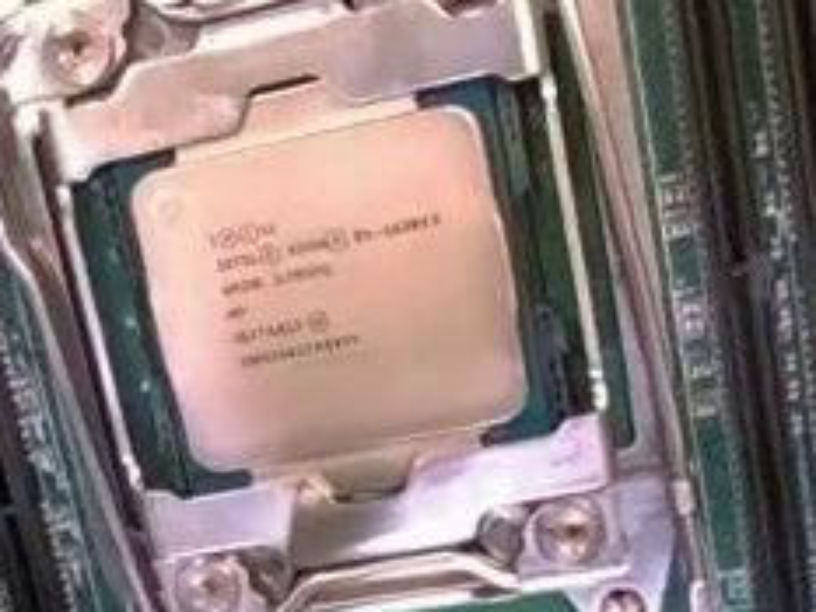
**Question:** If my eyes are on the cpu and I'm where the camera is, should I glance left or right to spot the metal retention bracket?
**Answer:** right

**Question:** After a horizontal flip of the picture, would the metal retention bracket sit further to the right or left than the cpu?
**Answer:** left

